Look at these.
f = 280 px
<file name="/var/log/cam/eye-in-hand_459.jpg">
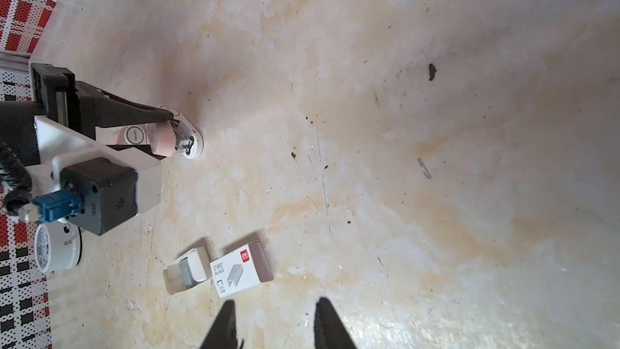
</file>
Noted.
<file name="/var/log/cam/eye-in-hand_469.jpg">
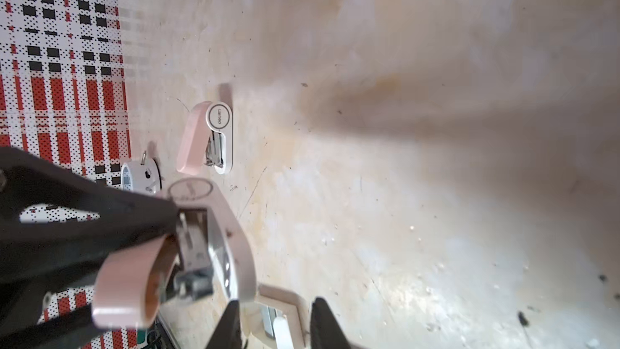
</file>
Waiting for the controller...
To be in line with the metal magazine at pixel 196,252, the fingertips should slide 2.7 centimetres to the left.
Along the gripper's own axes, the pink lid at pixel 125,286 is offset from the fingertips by 4.5 centimetres to the left, 1.4 centimetres up and 0.1 centimetres forward.
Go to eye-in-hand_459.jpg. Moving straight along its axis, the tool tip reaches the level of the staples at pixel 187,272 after 15.4 centimetres.
